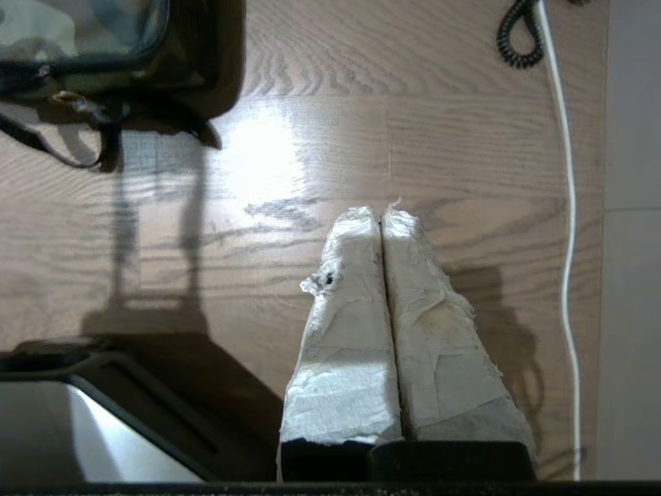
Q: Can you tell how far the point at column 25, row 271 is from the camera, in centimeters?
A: ~61.7 cm.
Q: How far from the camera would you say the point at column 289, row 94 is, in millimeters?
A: ~589 mm.
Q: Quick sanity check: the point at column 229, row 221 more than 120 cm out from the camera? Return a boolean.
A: False
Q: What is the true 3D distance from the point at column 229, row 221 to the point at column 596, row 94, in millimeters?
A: ~493 mm.
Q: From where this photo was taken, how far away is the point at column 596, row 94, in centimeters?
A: ~57.1 cm.
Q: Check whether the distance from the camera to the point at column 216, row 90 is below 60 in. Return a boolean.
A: True
